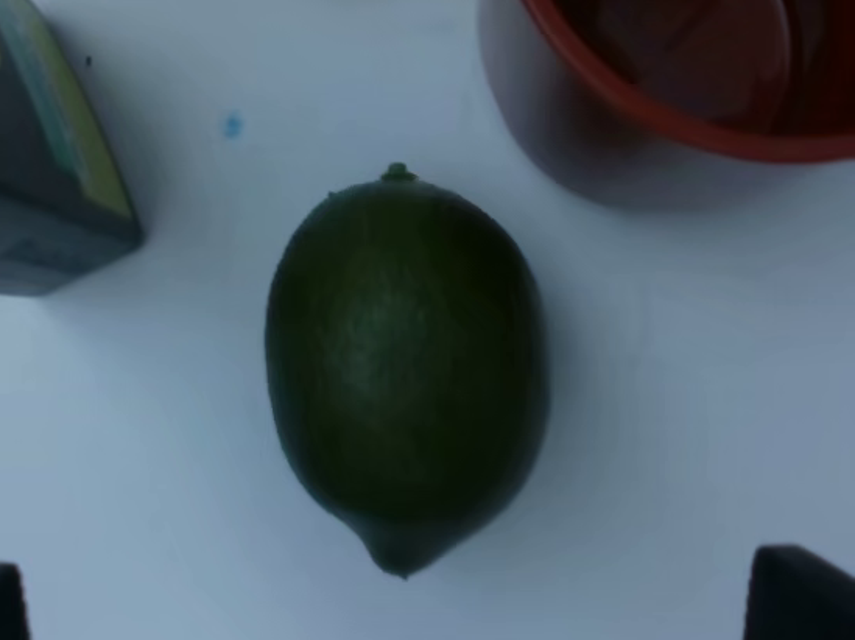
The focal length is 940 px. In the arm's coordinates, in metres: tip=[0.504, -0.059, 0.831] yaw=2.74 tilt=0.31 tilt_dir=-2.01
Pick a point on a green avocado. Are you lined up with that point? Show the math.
Green avocado: pixel (404, 368)
Spot straight below the gripper: (377, 500)
Offset right in the picture ≈ 0.005 m
Offset up in the picture ≈ 0.026 m
Picture right, in the arm's axes = (cos(yaw), sin(yaw)) = (cos(2.74), sin(2.74)) = (-0.920, 0.391)
Picture up, in the arm's axes = (-sin(yaw), cos(yaw)) = (-0.391, -0.920)
Move = offset right × picture right + offset up × picture up = 0.005 × (-0.920, 0.391) + 0.026 × (-0.391, -0.920) = (-0.015, -0.022) m
Goal = tip + move = (0.504, -0.059) + (-0.015, -0.022) = (0.489, -0.081) m
Length of the move = √((-0.015)² + (-0.022)²) = 0.027 m
Lined up (within 0.02 m)? 0.027 ≥ 0.02, so no
